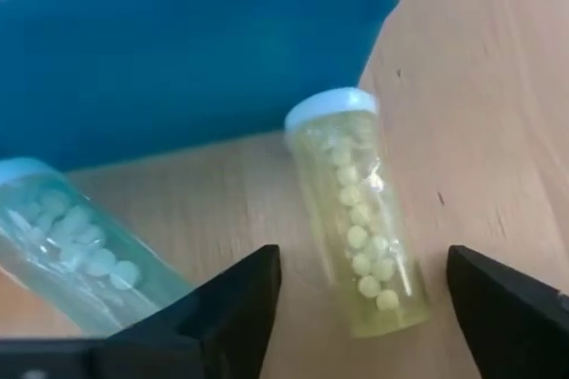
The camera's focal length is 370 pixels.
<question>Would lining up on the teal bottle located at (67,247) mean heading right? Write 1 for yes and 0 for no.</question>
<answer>0</answer>
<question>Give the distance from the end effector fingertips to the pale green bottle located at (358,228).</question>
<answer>14 mm</answer>
